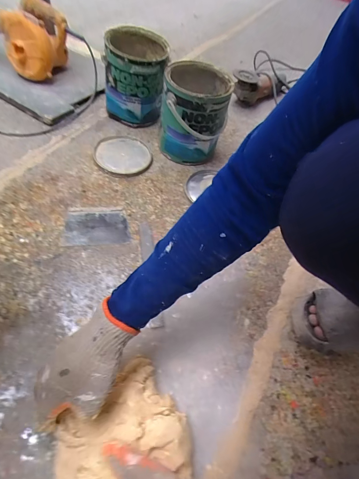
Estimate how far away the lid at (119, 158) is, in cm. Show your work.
Edge pixels: (93, 157), (152, 157)
Real span ≈ 15.6 cm
Span in the image = 152 − 93 = 59 px
Focal length ≈ 270 px
Depth = focal length × real span ÷ span in the image = 270 × 15.6 ÷ 59 = 71.4 cm
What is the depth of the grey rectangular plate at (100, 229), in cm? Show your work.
Edge pixels: (64, 228), (129, 226)
Real span ≈ 13.9 cm
Span in the image = √((129 − 64)² + (228 − 226)²) = 65 px
Depth = focal length × real span ÷ span in the image = 270 × 13.9 ÷ 65 = 57.7 cm
